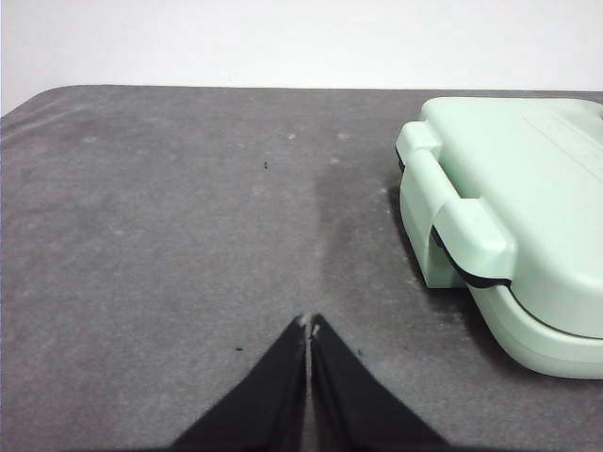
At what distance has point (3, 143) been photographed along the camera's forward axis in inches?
18.98

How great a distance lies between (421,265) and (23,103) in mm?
607

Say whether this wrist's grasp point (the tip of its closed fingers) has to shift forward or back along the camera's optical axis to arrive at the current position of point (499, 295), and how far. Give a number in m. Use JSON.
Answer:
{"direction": "forward", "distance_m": 0.100}

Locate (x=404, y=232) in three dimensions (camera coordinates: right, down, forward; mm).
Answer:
(81, 5, 359)

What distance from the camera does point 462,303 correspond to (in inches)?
11.44

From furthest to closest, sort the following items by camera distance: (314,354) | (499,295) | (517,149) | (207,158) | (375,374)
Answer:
(207,158) → (517,149) → (375,374) → (499,295) → (314,354)

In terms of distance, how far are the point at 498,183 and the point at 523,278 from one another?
2.60 inches

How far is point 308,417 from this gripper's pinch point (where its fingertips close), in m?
0.12

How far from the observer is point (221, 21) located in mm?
624

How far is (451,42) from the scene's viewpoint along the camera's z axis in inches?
26.06

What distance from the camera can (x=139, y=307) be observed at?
0.28 meters

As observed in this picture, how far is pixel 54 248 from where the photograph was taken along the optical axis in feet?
1.08

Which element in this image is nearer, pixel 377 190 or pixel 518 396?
pixel 518 396

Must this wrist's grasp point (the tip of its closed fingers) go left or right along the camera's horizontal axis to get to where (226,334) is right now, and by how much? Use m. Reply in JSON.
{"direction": "left", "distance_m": 0.052}

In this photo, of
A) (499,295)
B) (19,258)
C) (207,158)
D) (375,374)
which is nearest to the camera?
(499,295)

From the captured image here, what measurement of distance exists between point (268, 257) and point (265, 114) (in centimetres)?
31.4

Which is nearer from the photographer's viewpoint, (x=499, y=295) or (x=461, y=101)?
(x=499, y=295)

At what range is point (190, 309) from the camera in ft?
0.92

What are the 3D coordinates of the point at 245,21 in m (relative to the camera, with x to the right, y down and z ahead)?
(-0.092, -0.299, 0.626)

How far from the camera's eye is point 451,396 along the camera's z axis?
0.23m

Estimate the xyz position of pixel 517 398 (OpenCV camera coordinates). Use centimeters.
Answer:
(11.3, 9.3, 23.2)

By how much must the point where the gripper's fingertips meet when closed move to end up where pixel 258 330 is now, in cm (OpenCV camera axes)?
(-3.2, 3.5, 14.5)

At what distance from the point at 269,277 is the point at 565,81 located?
0.66 meters

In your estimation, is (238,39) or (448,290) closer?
(448,290)

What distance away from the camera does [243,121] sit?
0.56 meters

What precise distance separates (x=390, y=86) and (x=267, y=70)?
199 mm

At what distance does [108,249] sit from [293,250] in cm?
14.2
